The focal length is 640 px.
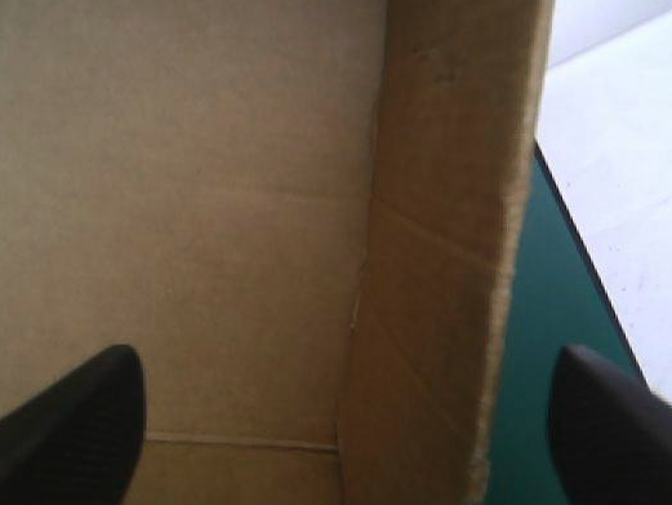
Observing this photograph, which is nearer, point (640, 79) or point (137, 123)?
point (137, 123)

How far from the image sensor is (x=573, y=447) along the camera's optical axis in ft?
0.37

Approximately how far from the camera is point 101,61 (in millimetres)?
188

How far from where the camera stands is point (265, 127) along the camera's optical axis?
0.20m

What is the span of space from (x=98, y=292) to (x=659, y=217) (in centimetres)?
19.8

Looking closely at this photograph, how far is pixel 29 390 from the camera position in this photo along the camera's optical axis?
0.20 meters

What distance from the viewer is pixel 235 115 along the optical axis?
0.19 metres

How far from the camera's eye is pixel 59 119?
0.621 feet

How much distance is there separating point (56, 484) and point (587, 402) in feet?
0.27

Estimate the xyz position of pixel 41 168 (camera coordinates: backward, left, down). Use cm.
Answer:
(-19.1, 8.8, -2.5)

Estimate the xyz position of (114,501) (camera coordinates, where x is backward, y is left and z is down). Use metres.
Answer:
(-0.111, 0.037, 0.042)

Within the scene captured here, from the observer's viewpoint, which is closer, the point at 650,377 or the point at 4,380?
the point at 4,380

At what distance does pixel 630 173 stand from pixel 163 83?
16.7 cm

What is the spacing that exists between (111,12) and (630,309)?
205 millimetres

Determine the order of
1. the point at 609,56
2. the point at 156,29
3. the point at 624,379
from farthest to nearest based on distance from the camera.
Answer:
the point at 609,56 > the point at 156,29 > the point at 624,379

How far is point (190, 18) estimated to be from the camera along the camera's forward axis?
0.617 ft

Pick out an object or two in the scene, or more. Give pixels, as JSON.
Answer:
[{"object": "side wall", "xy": [443, 266]}]

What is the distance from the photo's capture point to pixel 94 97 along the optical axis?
0.621 feet
